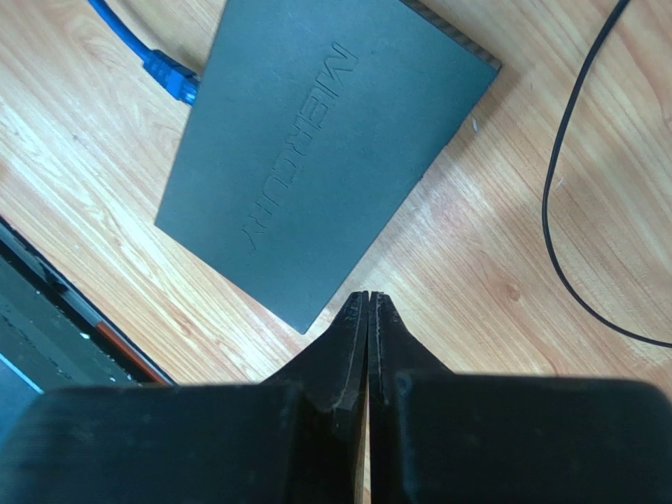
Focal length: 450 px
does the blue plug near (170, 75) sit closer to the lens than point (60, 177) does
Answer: Yep.
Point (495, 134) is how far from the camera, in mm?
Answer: The depth is 179 mm.
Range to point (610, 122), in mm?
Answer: Its depth is about 161 mm.
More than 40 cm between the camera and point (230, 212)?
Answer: Nope.
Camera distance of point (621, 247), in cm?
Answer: 18.0 cm from the camera.
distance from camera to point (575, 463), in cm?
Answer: Close to 2.9 cm.
